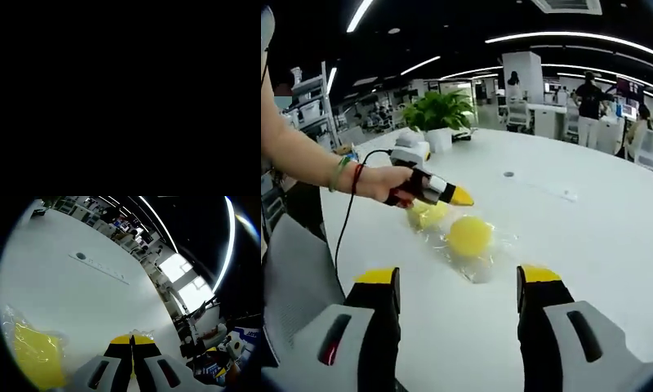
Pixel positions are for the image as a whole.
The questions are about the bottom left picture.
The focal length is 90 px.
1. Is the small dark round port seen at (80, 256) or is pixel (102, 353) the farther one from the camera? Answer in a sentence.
The small dark round port seen at (80, 256), it's more distant.
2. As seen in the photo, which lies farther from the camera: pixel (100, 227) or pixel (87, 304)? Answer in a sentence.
Pixel (100, 227) is deeper.
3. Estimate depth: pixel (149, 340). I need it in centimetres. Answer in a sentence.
It's 8.0 centimetres away.
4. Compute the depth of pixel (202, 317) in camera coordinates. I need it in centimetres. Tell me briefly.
About 282.2 centimetres from the camera.
